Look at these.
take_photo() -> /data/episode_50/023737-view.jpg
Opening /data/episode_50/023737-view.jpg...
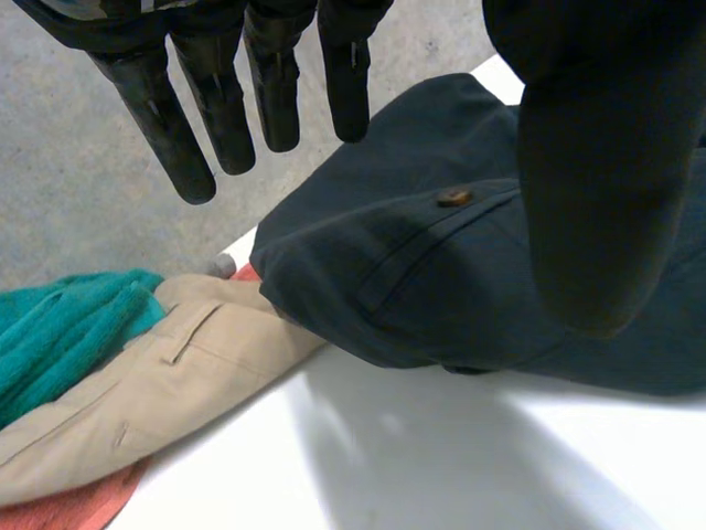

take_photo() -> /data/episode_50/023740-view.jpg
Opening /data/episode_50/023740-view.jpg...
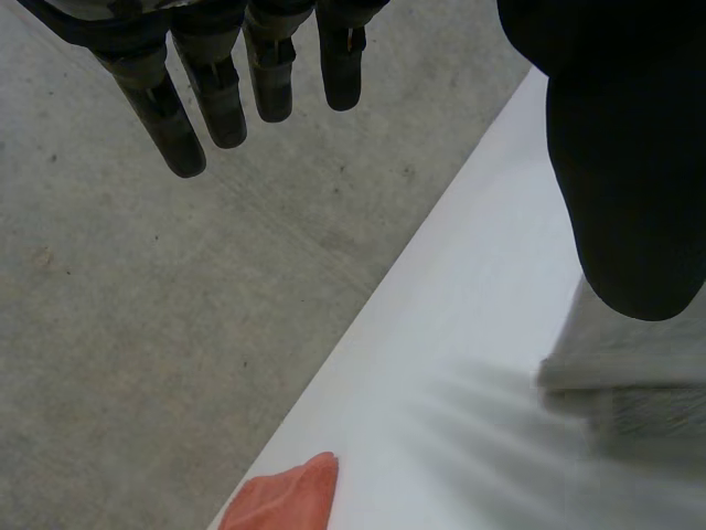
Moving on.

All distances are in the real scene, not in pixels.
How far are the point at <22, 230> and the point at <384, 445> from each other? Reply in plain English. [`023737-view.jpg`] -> 62 cm or so.
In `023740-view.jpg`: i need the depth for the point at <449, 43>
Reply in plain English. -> I'd say 80 cm.
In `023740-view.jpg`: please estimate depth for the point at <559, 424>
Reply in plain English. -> The depth is 25 cm.
